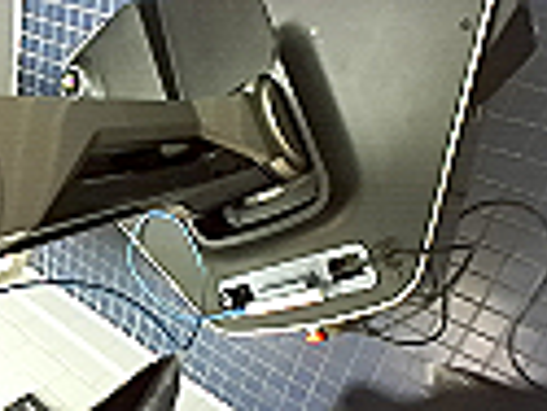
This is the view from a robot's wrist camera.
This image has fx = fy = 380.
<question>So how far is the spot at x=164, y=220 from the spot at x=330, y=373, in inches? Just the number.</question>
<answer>22.8</answer>
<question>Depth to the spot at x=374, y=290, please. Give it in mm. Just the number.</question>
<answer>438</answer>
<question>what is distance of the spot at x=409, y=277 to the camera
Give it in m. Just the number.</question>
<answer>0.420</answer>
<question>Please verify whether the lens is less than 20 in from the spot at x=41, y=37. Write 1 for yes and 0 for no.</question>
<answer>0</answer>
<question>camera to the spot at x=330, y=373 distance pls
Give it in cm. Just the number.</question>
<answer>89.8</answer>
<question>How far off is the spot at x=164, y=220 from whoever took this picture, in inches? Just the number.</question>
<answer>22.1</answer>
